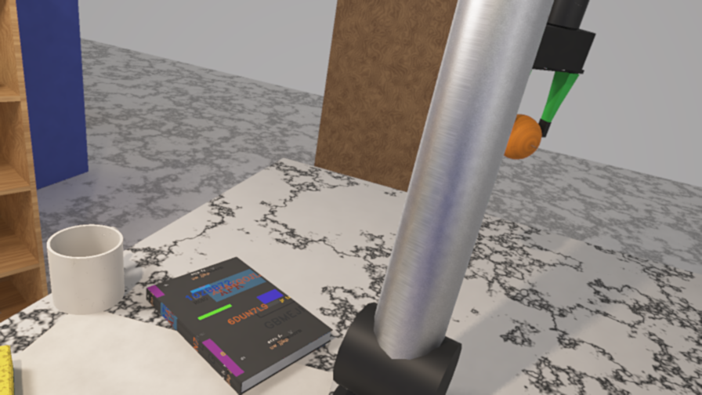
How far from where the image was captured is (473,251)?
3.288 feet

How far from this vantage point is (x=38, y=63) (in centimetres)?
200.2

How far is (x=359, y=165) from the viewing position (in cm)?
242.7

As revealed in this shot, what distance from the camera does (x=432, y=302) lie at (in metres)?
0.447

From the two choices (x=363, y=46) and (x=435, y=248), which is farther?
(x=363, y=46)

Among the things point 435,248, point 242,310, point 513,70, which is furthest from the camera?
point 242,310

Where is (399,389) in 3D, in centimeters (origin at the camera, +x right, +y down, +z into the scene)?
(4.7, 18.6, 46.2)

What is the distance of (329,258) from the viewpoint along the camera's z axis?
0.886 metres

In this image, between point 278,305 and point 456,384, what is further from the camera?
point 278,305

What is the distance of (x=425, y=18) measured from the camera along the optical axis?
2090 millimetres

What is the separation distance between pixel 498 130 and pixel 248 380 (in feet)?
1.338

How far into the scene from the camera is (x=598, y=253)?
1096 millimetres

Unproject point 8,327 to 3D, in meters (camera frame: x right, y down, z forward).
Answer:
(-0.434, 0.165, 0.607)

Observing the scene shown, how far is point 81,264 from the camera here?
61.7 centimetres

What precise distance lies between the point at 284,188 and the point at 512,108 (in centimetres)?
80.0

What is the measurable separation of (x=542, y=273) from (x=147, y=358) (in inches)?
29.07

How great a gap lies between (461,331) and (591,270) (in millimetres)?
428
